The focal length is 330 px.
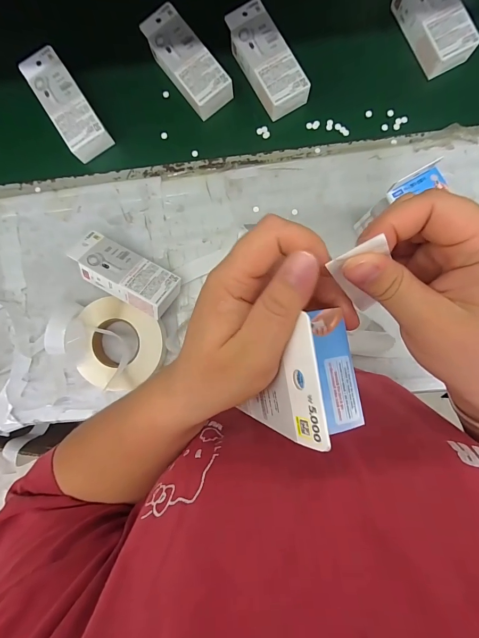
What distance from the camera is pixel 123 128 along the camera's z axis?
601mm

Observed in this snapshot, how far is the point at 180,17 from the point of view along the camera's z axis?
21.64 inches

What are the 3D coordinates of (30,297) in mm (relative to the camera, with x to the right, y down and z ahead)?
(-378, -39, 591)

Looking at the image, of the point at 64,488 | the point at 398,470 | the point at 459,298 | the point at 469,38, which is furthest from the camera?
the point at 469,38

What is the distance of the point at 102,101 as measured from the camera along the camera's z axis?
0.593 meters

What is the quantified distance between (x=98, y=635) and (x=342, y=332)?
0.614 ft

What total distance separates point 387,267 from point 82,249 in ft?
1.626

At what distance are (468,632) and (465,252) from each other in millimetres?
160

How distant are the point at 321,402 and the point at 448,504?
96 mm

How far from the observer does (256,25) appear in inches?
21.23

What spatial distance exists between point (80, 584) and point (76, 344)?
398 mm

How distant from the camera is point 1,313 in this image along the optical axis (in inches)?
22.96

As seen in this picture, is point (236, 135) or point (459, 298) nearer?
point (459, 298)

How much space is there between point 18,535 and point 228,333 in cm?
22.2

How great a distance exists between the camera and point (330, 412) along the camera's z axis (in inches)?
6.87

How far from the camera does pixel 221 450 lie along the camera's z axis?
8.69 inches

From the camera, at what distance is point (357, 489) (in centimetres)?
18.5

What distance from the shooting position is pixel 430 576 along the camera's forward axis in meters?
0.151

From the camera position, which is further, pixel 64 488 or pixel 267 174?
pixel 267 174

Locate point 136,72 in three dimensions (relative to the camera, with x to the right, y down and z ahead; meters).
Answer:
(-0.184, -0.443, 0.585)

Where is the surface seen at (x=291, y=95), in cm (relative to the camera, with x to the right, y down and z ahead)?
(8.6, -36.8, 53.7)

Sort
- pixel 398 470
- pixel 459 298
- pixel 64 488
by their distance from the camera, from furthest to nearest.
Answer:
pixel 64 488
pixel 398 470
pixel 459 298

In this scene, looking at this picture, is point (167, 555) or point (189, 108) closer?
point (167, 555)
